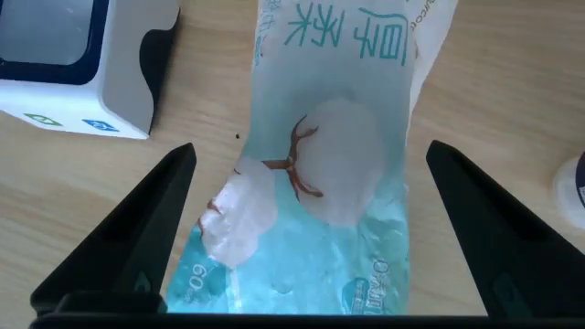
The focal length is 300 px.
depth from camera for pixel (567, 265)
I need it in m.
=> 0.070 m
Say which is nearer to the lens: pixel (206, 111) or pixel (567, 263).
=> Pixel (567, 263)
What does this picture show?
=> A close-up view of a gripper's black fingers around a teal and white packet with a cotton design, on a light wooden surface with a couple of white objects nearby.
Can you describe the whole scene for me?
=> Two black gripper fingers reach in from the bottom on either side of a pale teal plastic packet printed with cotton bolls and Chinese characters. The packet lies on a light wood-grain surface. A white object with a dark-framed grey panel sits at the upper left, and part of a round white item shows at the right edge.
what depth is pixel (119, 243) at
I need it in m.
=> 0.075 m
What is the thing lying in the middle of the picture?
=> A pale teal plastic packet
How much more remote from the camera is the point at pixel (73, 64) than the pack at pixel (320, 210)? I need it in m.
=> 0.049 m
